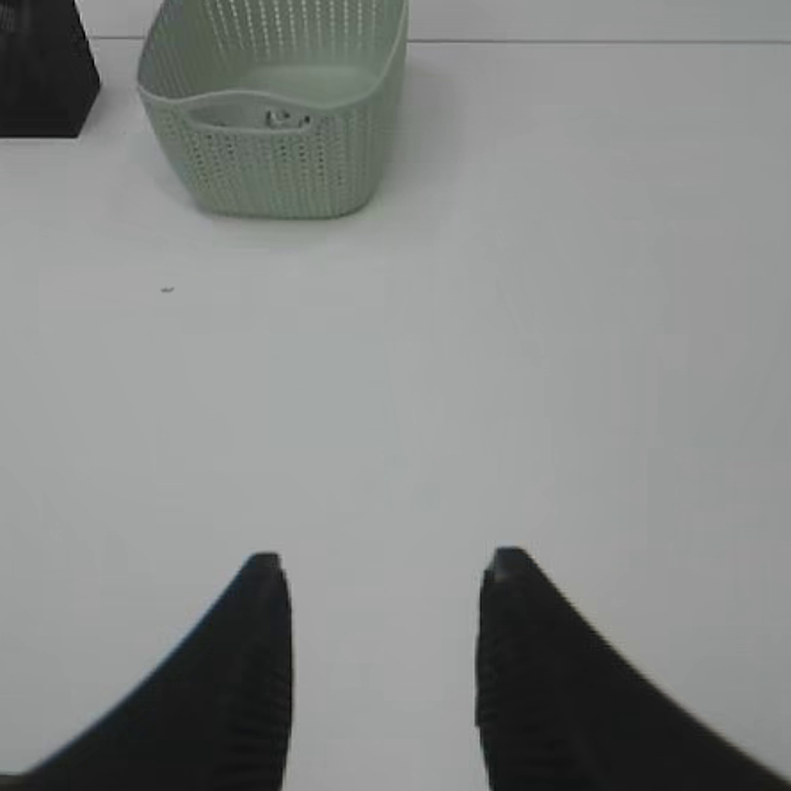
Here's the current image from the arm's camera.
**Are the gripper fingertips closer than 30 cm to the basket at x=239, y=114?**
no

